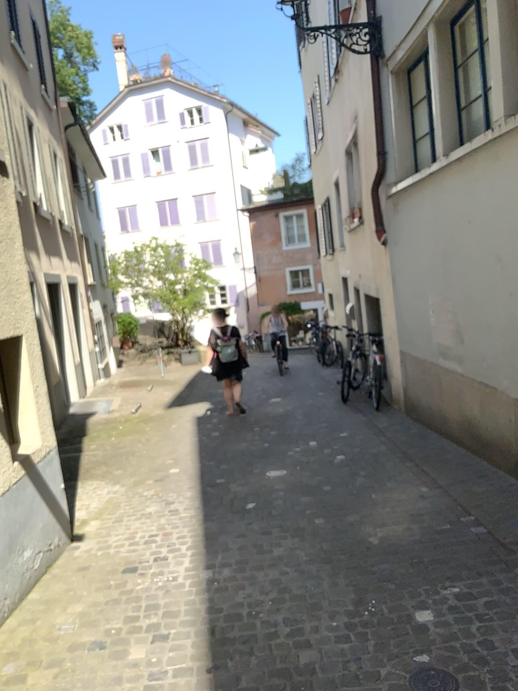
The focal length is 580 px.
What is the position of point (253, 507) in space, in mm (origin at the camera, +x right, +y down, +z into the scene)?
(-49, 1251, 4426)

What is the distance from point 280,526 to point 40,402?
1902mm

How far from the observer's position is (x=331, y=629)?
267cm

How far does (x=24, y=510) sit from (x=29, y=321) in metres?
1.24

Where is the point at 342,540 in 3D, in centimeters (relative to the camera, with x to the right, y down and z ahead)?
(52, 123, 363)

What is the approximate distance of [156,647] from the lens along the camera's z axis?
267 centimetres

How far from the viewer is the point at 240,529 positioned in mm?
4004

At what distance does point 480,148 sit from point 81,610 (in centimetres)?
401

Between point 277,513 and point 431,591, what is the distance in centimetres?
153

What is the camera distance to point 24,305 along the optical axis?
3838mm

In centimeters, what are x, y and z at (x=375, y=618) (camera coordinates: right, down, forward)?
(54, 129, 272)

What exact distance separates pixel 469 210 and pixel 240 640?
3.45m

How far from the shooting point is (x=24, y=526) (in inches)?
135

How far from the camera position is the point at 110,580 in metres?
3.41

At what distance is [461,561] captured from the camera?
3182mm

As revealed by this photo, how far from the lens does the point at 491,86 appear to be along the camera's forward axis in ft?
13.4

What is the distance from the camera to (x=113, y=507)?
476 centimetres
